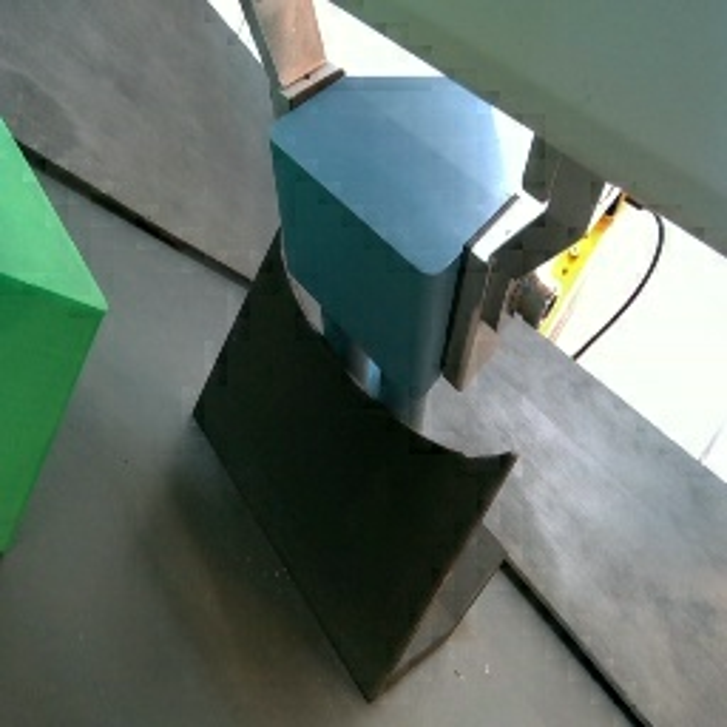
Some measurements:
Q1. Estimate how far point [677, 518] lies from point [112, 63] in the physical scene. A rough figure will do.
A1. 0.53 m

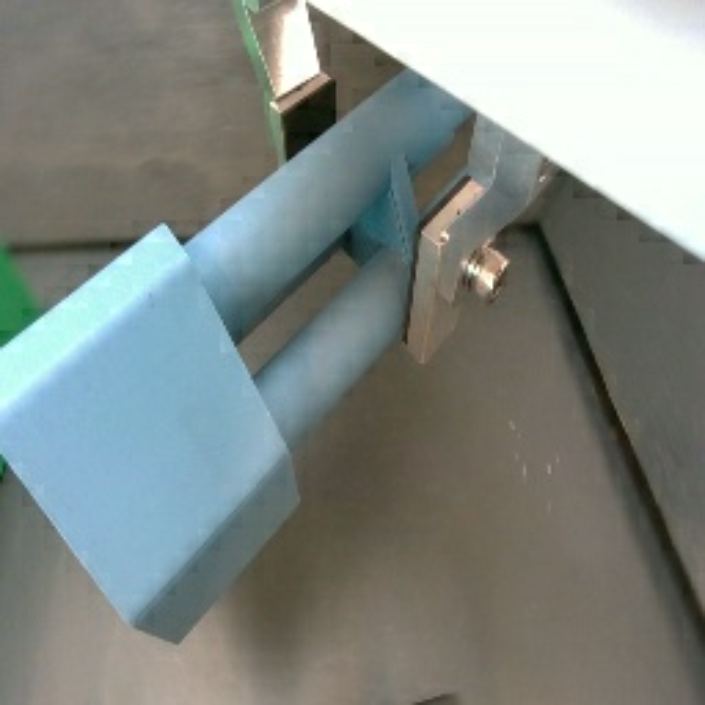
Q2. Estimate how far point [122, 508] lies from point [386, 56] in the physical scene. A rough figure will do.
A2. 0.26 m

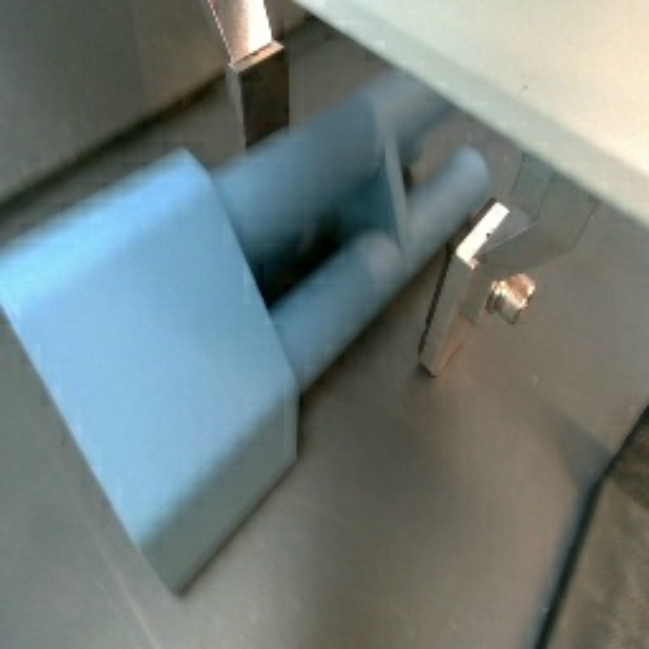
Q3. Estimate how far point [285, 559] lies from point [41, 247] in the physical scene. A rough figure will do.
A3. 0.08 m

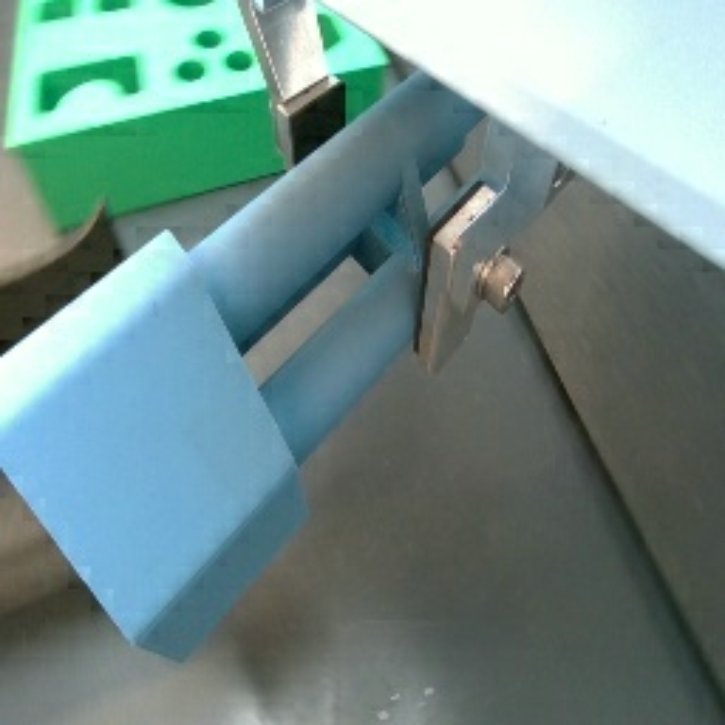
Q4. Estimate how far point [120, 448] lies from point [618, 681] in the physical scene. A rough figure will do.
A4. 0.20 m

